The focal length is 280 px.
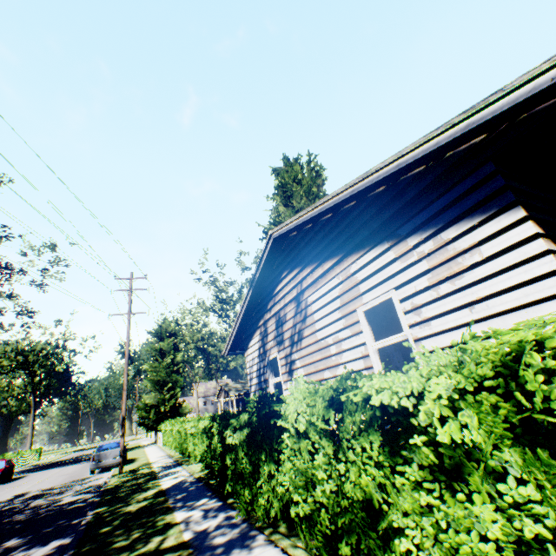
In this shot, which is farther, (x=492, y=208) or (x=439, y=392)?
(x=492, y=208)

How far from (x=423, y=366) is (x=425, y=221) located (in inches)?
107

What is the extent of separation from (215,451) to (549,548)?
907 centimetres

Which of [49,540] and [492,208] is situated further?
[49,540]

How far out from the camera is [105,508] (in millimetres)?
8320

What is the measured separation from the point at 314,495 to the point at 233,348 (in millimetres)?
8843

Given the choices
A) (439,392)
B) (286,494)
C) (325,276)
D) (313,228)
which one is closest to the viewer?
(439,392)

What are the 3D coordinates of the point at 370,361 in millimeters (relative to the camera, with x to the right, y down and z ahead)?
(1781, 1614, 5352)

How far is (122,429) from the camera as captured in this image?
15.5 metres

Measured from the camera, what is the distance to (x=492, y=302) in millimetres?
3535

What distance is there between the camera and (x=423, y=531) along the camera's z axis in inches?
96.7

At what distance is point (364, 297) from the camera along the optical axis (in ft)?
18.2

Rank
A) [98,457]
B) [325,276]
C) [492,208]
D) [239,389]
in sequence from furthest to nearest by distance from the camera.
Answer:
[239,389]
[98,457]
[325,276]
[492,208]

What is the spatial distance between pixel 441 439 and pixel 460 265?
2708 millimetres

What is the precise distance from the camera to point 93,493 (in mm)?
11586

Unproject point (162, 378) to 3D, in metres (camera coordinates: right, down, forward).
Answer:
(-15.00, 13.07, 36.22)

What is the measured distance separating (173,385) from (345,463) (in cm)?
3856

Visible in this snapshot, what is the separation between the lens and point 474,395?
2.18 m

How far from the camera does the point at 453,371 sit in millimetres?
2398

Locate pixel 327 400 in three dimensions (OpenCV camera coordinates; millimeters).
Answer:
(697, 1745, 3947)

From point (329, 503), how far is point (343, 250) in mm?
4446

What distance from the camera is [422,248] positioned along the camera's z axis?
4.44 m

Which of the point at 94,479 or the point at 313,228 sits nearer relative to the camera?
the point at 313,228
